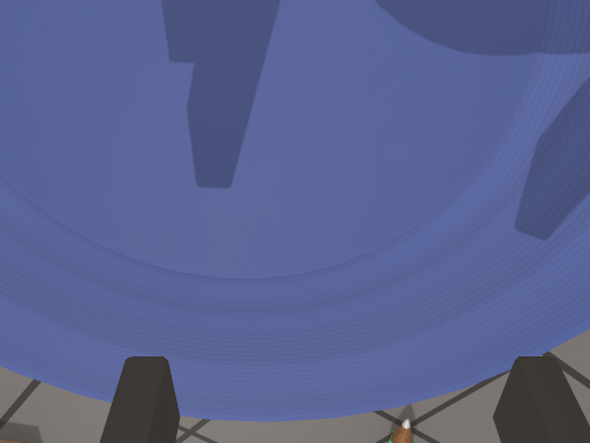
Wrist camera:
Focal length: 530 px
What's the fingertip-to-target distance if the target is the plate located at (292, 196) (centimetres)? ~4.8 cm
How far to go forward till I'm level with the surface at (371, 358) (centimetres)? ~3.2 cm
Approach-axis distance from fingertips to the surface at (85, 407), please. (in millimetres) ~50 mm
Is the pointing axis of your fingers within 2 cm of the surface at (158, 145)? nope
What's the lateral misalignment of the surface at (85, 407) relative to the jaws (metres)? 0.089 m left
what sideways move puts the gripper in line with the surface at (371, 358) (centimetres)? 1.4 cm right
